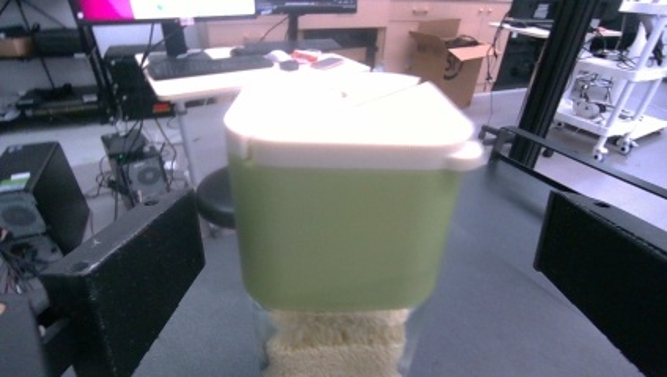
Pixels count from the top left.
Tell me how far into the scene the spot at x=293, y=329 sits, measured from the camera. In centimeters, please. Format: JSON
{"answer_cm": 10.6}
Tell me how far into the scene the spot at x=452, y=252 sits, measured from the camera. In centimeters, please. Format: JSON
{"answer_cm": 44.1}
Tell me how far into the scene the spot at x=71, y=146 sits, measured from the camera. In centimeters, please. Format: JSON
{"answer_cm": 203.9}
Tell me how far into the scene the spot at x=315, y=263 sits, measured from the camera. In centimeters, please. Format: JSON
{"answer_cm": 8.8}
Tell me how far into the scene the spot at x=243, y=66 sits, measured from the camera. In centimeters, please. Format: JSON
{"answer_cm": 126.2}
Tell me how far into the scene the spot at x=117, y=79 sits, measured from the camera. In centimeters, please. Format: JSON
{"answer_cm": 220.9}
